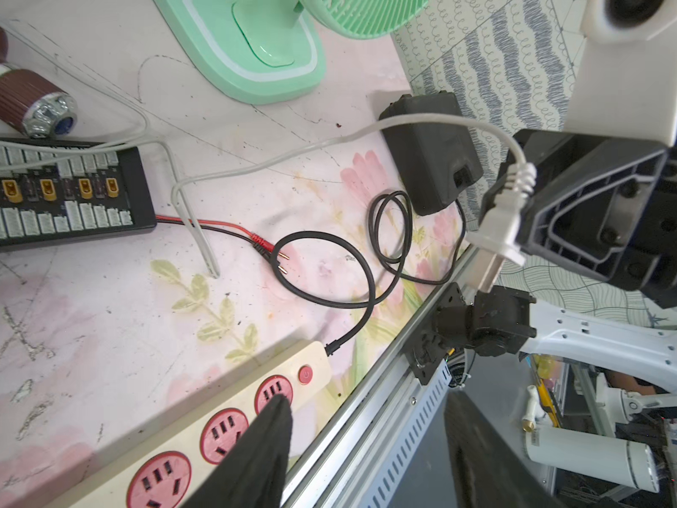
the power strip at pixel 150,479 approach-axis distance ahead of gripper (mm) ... 45
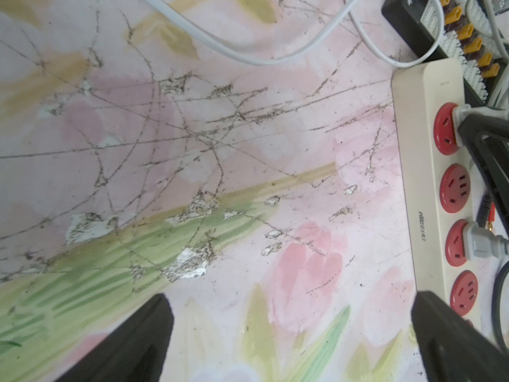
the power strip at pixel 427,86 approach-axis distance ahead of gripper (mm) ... 121
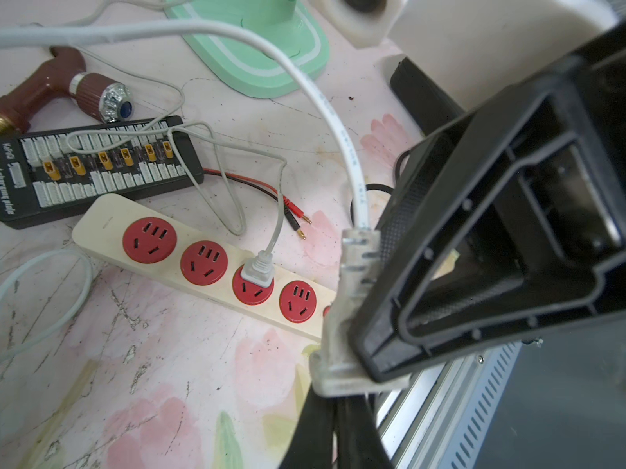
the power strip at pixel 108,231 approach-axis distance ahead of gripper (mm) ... 122
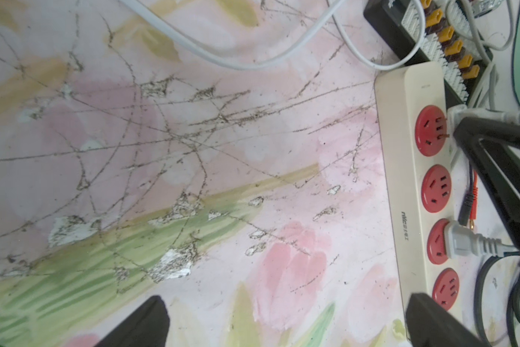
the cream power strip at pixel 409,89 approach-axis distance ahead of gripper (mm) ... 124
